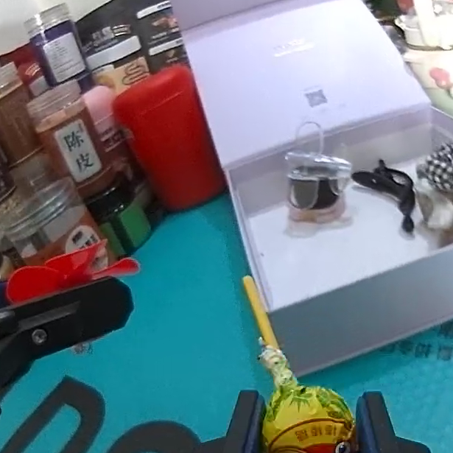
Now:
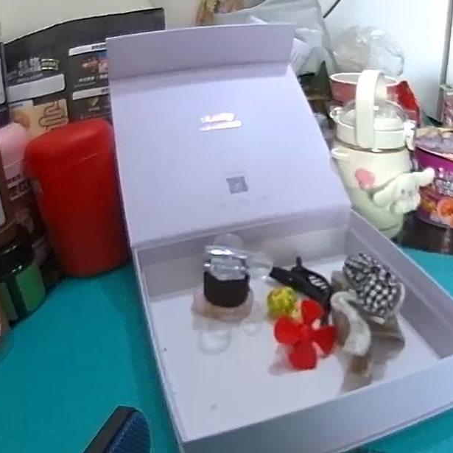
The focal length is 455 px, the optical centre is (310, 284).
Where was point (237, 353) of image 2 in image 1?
[331, 248]
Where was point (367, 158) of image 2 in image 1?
[438, 57]
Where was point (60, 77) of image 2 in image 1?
[134, 39]
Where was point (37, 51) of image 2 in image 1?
[107, 21]
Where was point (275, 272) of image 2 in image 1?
[358, 175]
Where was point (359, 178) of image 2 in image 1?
[434, 77]
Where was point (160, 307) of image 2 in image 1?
[256, 220]
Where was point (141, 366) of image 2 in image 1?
[240, 272]
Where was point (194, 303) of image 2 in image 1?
[290, 213]
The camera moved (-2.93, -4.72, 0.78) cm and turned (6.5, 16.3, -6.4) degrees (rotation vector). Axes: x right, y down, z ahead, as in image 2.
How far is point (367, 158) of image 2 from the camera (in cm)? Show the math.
Match in image 1: (438, 57)
Lens distortion: too large to triangulate
Depth ~ 45.8 cm
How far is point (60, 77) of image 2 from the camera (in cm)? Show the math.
Match in image 1: (134, 39)
Lens distortion: too large to triangulate
Depth ~ 42.2 cm
